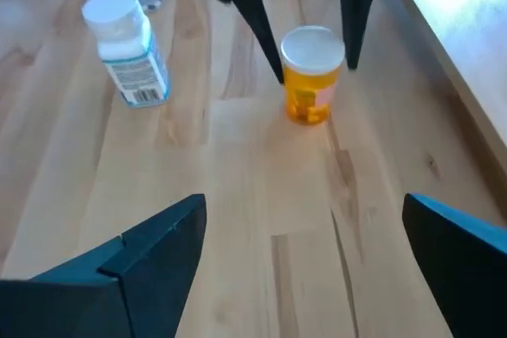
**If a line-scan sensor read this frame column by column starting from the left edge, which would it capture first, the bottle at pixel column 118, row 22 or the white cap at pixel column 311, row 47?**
the bottle

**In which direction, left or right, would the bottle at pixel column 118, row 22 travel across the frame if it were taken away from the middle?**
left

